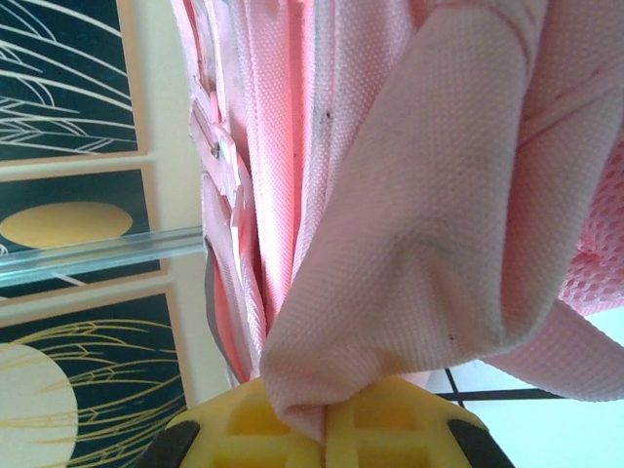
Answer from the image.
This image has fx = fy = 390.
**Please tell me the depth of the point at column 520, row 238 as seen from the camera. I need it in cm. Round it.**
Depth: 7 centimetres.

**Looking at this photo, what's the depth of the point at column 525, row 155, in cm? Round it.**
Maybe 7 centimetres.

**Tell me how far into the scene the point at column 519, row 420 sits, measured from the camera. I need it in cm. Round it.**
15 centimetres, roughly.

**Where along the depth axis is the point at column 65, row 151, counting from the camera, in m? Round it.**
It's roughly 0.45 metres from the lens.

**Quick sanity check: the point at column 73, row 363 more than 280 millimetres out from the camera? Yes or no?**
Yes.

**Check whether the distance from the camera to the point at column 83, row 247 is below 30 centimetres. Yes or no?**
No.

